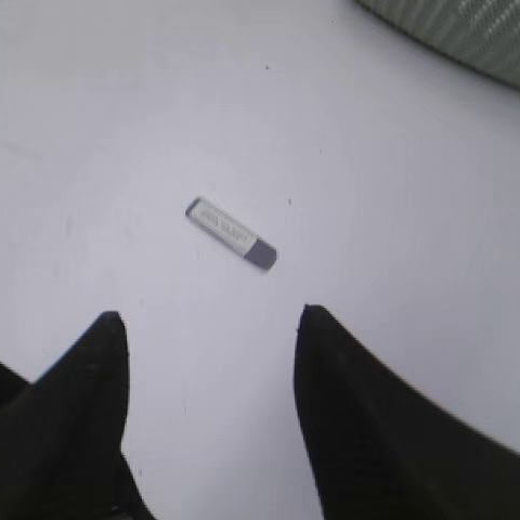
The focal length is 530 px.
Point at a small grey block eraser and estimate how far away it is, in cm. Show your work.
Position in the image: (232, 232)
Endpoints: (190, 205), (274, 264)
Apparent span = √((274 - 190)² + (264 - 205)²) = 103 px
Real span ≈ 6.6 cm
Depth = focal length · real span / apparent span = 530 · 6.6 / 103 = 34.0 cm
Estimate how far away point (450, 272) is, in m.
0.34
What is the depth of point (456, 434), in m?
0.07
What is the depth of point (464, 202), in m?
0.35
